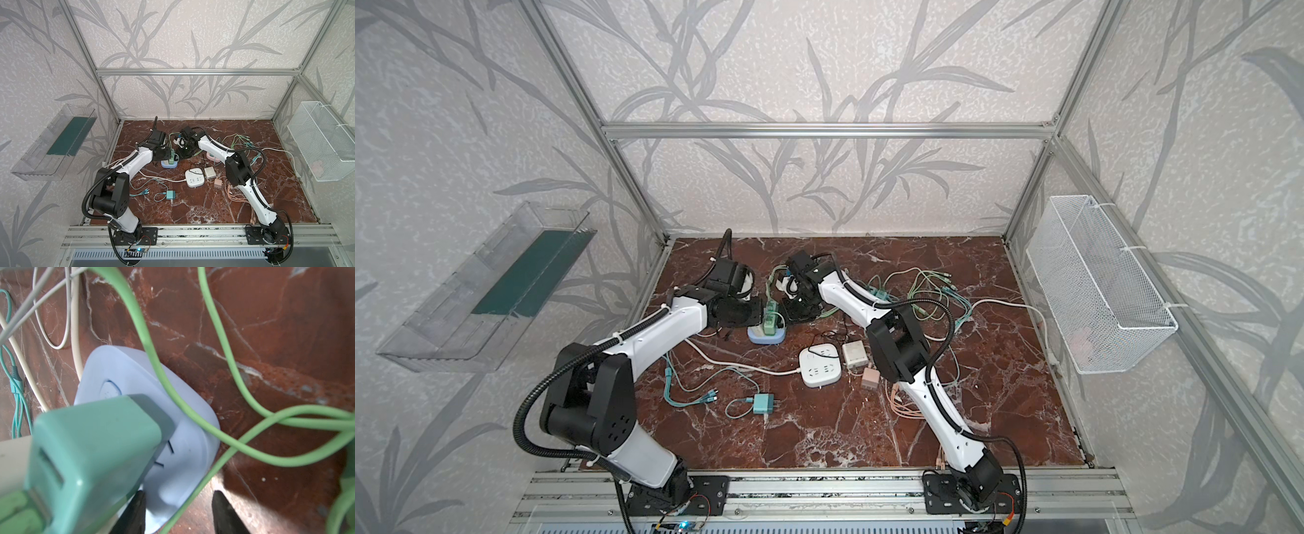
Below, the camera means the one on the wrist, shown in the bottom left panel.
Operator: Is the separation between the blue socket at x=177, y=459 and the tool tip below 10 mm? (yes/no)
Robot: No.
